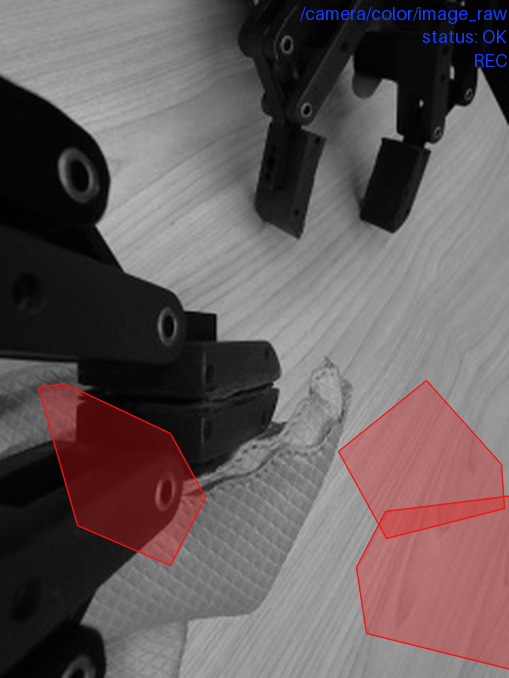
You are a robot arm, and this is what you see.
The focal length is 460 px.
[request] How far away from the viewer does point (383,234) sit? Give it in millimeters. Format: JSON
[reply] {"value_mm": 244}
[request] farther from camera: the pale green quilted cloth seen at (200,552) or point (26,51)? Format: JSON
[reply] {"value": "point (26,51)"}
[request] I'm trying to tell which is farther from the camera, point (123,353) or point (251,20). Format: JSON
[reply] {"value": "point (251,20)"}
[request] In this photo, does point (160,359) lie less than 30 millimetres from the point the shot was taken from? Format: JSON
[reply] {"value": false}
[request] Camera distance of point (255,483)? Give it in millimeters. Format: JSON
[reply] {"value_mm": 121}
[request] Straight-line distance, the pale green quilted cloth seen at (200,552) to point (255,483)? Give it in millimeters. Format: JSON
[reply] {"value_mm": 22}
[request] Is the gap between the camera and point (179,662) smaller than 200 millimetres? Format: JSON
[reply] {"value": true}
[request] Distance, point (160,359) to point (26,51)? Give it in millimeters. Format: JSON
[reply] {"value_mm": 142}
